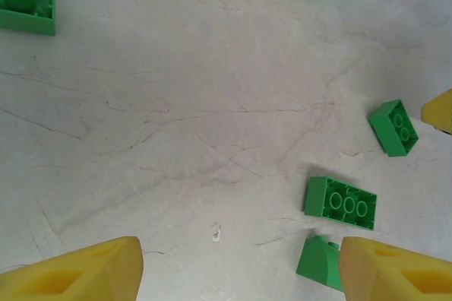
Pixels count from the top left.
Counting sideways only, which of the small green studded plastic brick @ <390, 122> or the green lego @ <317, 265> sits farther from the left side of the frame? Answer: the small green studded plastic brick
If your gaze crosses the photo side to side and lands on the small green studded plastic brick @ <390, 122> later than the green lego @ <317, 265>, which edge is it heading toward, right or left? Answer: right
